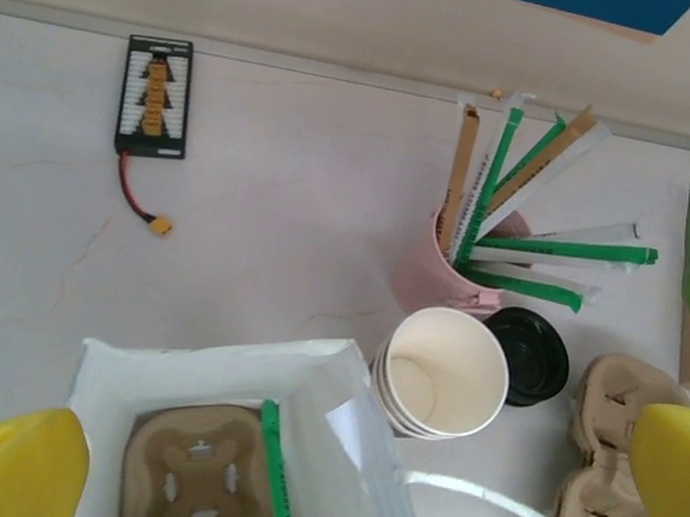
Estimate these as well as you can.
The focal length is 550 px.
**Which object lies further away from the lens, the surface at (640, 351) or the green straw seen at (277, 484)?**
The surface at (640, 351)

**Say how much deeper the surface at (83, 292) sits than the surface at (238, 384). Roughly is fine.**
About 132 mm

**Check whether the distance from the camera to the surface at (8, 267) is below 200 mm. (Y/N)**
N

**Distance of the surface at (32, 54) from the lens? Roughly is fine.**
About 552 mm

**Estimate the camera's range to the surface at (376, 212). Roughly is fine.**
About 577 mm

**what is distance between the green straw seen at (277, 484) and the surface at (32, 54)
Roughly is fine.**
About 490 mm

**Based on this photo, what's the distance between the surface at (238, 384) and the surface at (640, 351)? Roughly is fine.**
About 457 mm

